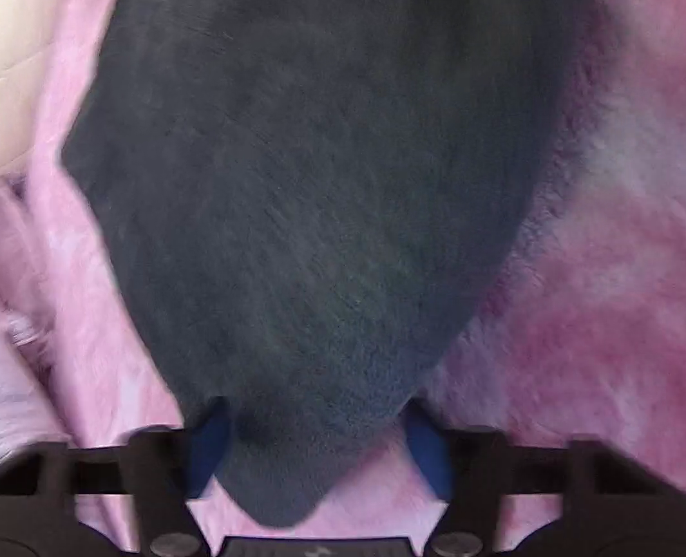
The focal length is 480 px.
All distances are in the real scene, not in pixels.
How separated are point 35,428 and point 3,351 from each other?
120 millimetres

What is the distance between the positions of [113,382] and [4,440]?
0.215 metres

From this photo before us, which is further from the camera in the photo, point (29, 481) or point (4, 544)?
point (29, 481)

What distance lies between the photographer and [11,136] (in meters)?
0.710

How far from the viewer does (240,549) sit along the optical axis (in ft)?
0.191

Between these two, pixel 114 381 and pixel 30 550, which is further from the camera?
pixel 114 381

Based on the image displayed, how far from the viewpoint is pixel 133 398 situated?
0.978 feet

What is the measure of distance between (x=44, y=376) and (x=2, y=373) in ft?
0.346

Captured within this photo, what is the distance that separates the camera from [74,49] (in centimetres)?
52.6

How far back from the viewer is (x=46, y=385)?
549 mm

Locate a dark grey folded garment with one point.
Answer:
[326, 152]

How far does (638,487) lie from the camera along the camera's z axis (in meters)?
0.070

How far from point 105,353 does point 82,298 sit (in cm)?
8.9

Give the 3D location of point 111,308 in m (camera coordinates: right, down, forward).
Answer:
(-0.174, 0.021, 0.327)

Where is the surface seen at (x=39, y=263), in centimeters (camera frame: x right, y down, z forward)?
(-44.1, -2.9, 59.2)

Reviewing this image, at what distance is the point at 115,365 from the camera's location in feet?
1.062

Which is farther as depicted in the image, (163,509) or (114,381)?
(114,381)

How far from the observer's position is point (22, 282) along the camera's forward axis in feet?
1.890
